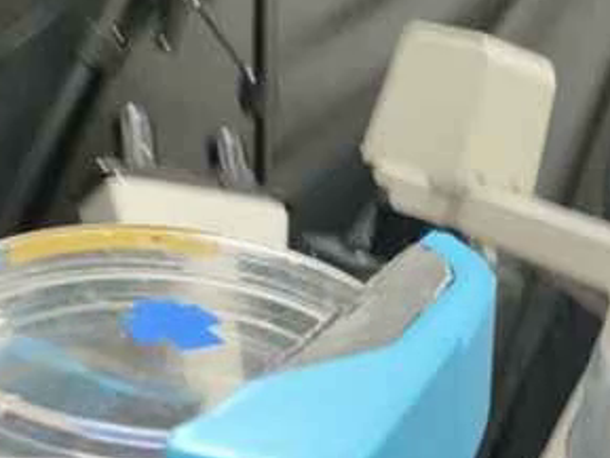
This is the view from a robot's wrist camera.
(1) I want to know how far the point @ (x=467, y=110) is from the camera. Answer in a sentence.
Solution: The distance between the lens and the point @ (x=467, y=110) is 41.9cm.
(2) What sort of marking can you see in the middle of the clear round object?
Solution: an irregular blue patch
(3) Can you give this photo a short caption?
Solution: Clear round dish beside a light-blue part
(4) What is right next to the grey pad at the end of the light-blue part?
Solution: the rim of the clear round dish
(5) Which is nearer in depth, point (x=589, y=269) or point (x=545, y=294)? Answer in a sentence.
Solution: Looking at point (x=589, y=269) and point (x=545, y=294), the camera sits closer to point (x=589, y=269).
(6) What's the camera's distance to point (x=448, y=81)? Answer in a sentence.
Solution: The camera sees point (x=448, y=81) at a depth of 43.2cm.
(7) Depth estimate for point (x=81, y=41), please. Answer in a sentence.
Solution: From the lens, point (x=81, y=41) is about 83.8cm away.
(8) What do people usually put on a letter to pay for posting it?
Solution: a postage stamp
